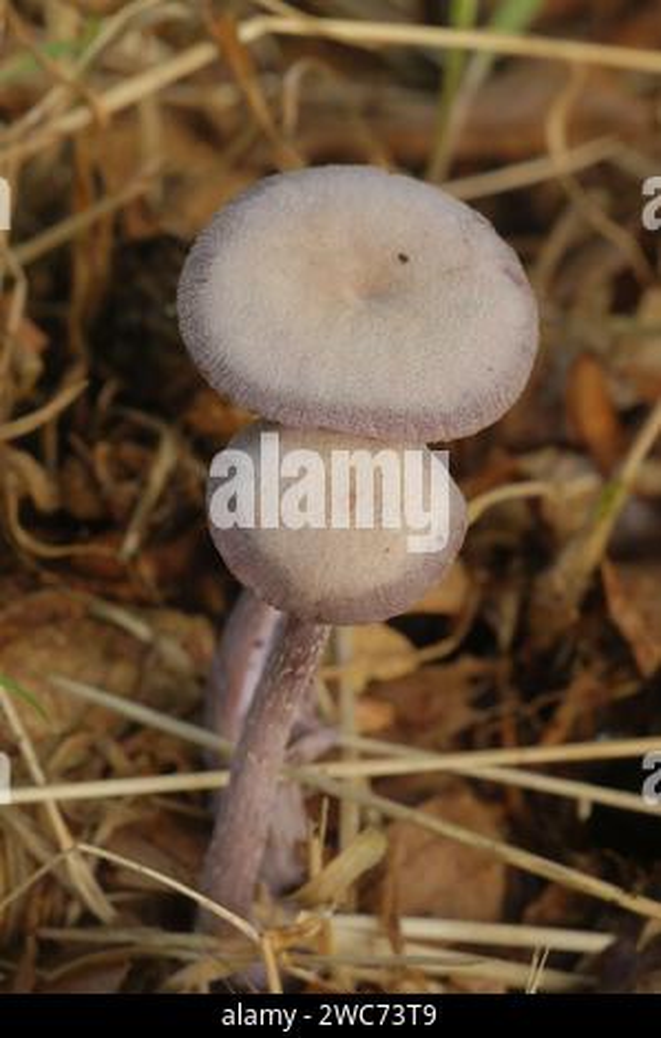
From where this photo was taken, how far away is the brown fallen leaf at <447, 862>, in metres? 0.178 m
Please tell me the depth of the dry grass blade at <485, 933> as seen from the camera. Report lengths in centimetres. 17.2 cm
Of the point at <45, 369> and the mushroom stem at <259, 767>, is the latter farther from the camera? No
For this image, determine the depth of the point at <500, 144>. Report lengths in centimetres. 23.2 cm
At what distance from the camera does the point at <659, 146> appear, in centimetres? 23.5 cm
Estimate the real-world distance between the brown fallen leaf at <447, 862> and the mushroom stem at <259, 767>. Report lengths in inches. 1.1 in
